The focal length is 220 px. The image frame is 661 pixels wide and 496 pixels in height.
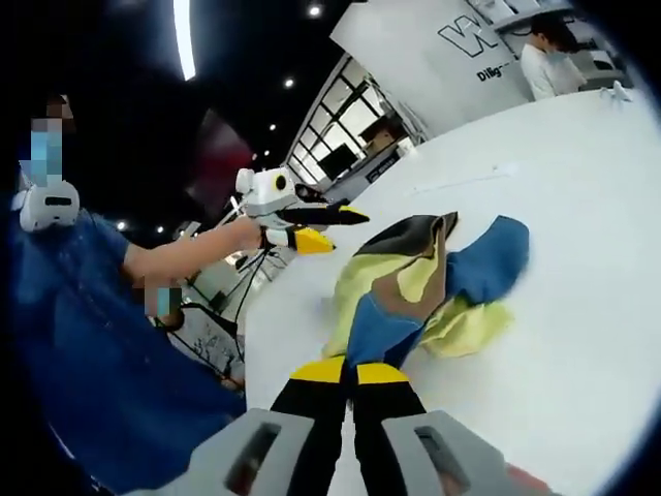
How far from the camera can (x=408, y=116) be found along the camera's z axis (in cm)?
214.3

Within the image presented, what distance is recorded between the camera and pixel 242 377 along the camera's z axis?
0.727 meters

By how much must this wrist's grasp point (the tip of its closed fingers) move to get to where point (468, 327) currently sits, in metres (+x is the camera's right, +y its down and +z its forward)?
(0.091, 0.000, 0.025)

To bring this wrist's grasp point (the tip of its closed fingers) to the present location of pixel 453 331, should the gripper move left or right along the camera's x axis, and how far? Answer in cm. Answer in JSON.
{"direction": "right", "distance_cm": 8.1}

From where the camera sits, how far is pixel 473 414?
10.2 cm

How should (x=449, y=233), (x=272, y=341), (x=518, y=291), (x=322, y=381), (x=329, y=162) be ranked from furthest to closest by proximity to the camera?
1. (x=329, y=162)
2. (x=272, y=341)
3. (x=449, y=233)
4. (x=518, y=291)
5. (x=322, y=381)

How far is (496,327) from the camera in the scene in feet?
0.459

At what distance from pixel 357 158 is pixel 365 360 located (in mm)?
3443

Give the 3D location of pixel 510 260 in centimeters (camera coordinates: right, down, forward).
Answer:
(15.3, 0.1, 15.7)

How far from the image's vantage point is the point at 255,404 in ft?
0.915

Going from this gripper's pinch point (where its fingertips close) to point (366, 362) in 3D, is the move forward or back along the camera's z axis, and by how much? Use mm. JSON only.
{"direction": "back", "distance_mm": 23}

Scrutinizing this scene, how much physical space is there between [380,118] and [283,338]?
3897 mm

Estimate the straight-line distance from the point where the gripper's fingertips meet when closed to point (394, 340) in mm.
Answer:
24

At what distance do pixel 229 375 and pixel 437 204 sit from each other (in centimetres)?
96.6

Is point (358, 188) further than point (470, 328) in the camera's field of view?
Yes

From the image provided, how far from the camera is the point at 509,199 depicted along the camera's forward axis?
0.776 ft

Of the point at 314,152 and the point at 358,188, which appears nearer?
the point at 358,188

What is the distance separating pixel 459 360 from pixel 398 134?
9.384 ft

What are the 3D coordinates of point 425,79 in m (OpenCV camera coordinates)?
(0.953, -2.107, 1.770)

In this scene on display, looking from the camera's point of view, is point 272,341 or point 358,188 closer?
point 272,341

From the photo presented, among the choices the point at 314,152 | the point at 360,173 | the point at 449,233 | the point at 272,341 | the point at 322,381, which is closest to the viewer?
the point at 322,381

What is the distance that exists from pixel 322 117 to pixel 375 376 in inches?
212.80

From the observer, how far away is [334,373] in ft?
0.302

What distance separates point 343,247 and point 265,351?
1.047 feet

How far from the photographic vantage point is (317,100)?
387.8 cm

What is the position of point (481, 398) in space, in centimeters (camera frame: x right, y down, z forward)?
(9.7, 9.8, 10.7)

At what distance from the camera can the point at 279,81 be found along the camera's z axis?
269.7 centimetres
